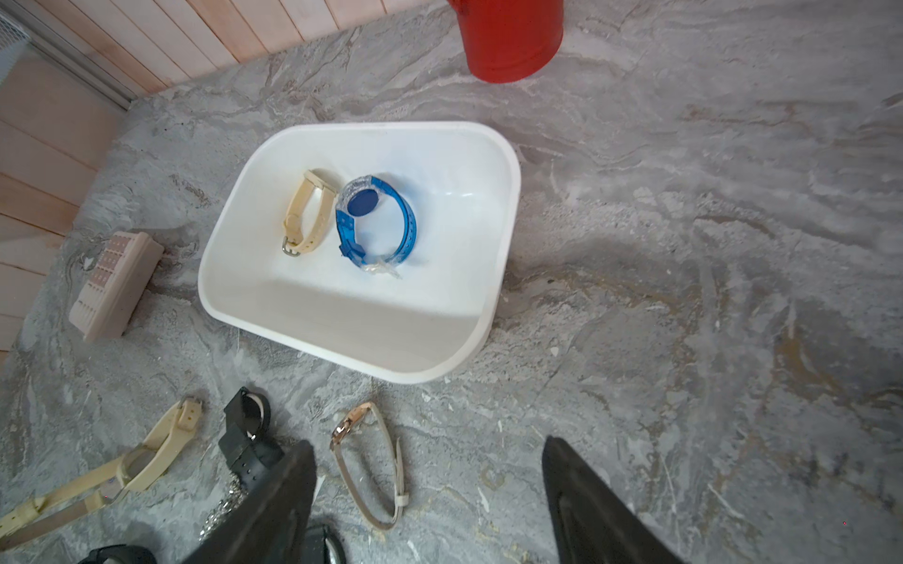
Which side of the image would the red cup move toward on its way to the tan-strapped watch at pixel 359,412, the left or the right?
left
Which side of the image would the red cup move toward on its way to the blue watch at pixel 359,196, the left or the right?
left
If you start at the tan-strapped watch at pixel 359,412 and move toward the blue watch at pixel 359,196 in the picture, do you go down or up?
up
